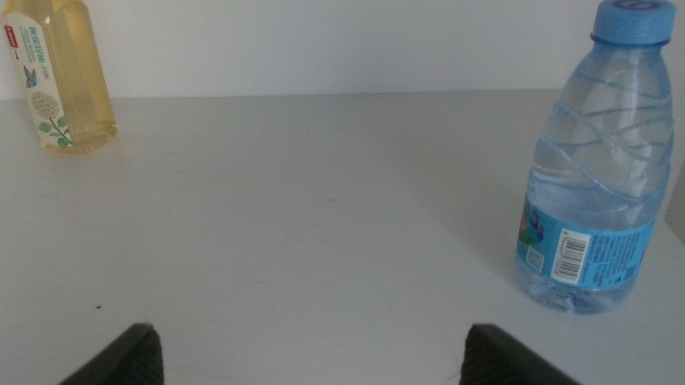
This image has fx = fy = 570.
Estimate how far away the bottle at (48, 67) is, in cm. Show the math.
Actual size ~ 7.0 cm
Edge pixels: (17, 75), (98, 56)
Apparent size = sqrt((98 - 17)**2 + (75 - 56)**2) = 83 px
Depth = focal length * actual size / apparent size = 570 * 7.0 / 83 = 48.1 cm
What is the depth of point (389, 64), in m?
0.596
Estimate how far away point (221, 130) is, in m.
0.560
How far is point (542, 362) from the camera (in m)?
0.098
